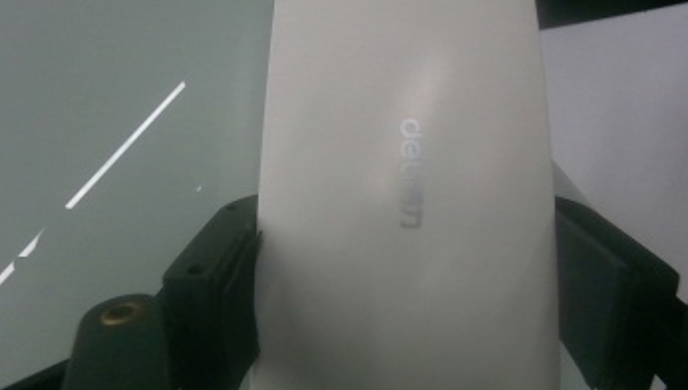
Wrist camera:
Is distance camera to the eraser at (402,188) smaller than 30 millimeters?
No
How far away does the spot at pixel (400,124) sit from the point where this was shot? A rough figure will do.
87 millimeters
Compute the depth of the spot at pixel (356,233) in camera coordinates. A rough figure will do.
84 millimeters
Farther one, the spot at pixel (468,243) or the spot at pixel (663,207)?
The spot at pixel (663,207)
